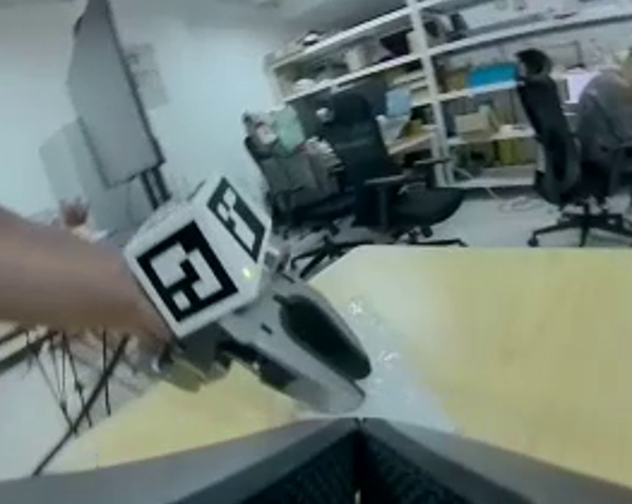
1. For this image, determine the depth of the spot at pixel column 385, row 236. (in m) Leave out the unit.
2.781
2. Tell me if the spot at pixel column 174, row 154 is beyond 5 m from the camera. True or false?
False
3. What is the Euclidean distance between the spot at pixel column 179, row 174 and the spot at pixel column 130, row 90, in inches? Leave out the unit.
88.6
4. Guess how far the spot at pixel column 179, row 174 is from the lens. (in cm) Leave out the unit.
323.1
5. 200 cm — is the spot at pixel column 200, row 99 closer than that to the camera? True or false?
False
